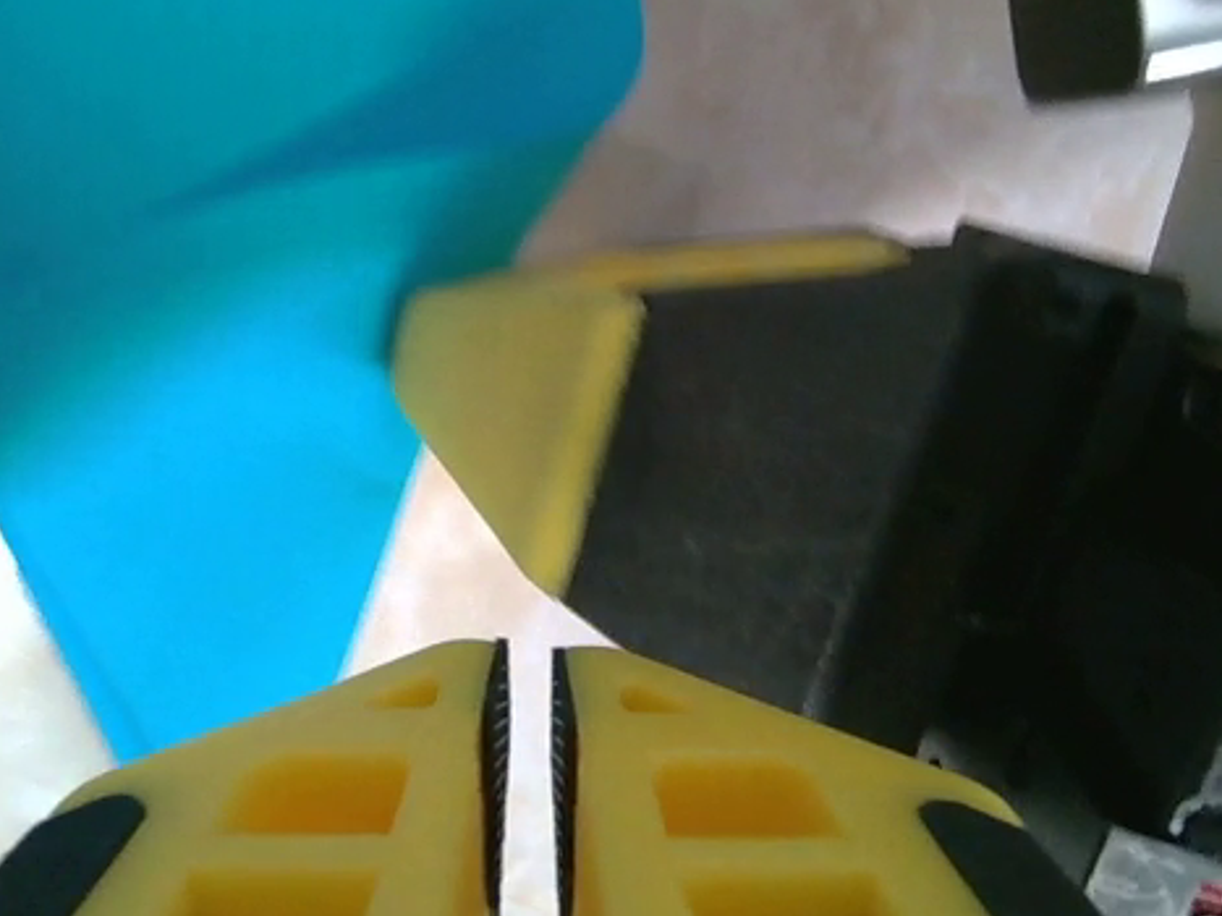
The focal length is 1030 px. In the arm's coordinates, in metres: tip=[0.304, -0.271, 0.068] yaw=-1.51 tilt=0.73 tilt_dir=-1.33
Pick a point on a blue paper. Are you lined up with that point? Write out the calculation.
Blue paper: at (189, 19)
Going straight down, the gripper lands at: (253, 478)
Gap right in the picture ~ -0.003 m
Gap up in the picture ~ 0.056 m
Picture right, in the arm's axes = (cos(yaw), sin(yaw)) = (cos(-1.51), sin(-1.51)) = (0.061, -0.998)
Picture up, in the arm's axes = (-sin(yaw), cos(yaw)) = (0.998, 0.061)
Move = gap right * picture right + gap up * picture up = -0.003 * (0.061, -0.998) + 0.056 * (0.998, 0.061) = (0.056, 0.006) m
New position = tip + move = (0.304, -0.271) + (0.056, 0.006) = (0.360, -0.265) m
Distance to move = sqrt(0.056**2 + 0.006**2) = 0.056 m
Lined up (within 0.02 m)? 0.056 >= 0.02, so no
